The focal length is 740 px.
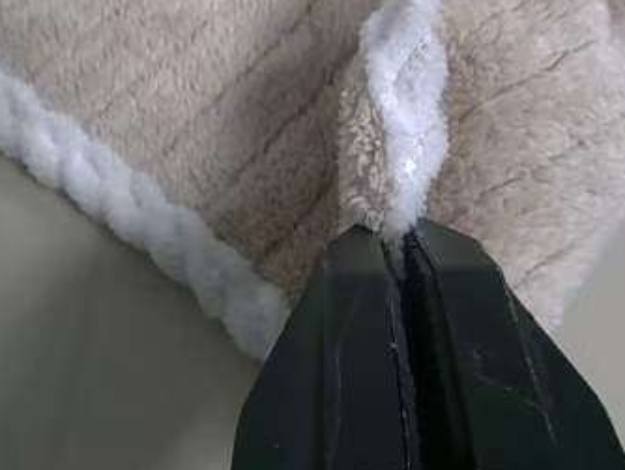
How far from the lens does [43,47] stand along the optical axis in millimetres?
125

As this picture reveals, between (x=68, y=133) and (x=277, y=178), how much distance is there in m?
0.035

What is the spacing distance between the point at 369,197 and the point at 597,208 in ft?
0.154

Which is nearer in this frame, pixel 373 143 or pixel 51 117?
pixel 373 143

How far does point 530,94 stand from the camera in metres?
0.112

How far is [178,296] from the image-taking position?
0.118 m

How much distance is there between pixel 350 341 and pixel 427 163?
0.032 metres

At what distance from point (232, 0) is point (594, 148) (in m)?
0.068

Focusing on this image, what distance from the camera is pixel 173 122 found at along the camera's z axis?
0.124 meters

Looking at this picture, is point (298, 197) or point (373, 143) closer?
point (373, 143)

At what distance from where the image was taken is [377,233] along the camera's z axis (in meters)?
0.090

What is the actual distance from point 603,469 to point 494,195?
0.054m

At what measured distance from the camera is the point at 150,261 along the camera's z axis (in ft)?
0.390

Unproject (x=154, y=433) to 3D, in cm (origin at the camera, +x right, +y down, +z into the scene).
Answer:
(-2.4, 3.0, 11.5)

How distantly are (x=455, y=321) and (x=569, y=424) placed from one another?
0.045 feet

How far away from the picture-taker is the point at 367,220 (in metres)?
0.091

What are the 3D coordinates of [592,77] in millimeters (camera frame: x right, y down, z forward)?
(45, -25, 116)

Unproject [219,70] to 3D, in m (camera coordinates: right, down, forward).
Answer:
(-0.016, -0.029, 0.127)

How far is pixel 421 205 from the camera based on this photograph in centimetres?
9.2

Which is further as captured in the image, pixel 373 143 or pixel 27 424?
pixel 27 424

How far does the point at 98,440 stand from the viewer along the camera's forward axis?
11.4 centimetres
